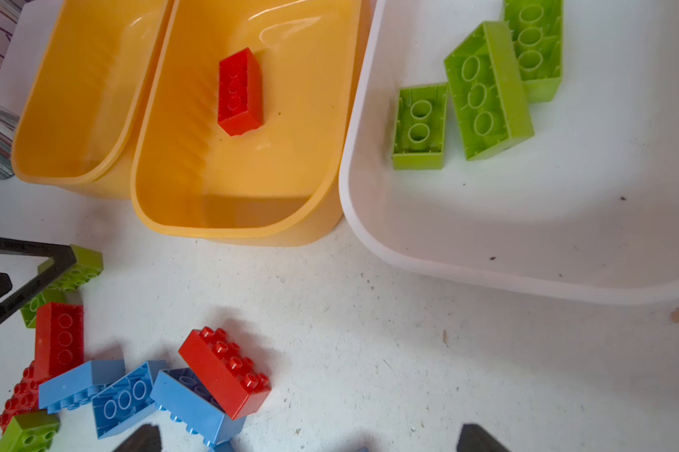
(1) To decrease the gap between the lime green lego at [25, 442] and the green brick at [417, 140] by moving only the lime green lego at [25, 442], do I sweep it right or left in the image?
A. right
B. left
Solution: A.
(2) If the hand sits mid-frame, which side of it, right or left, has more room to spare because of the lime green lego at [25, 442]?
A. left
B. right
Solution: B.
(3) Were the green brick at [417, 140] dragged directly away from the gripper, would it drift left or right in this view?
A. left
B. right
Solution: B.
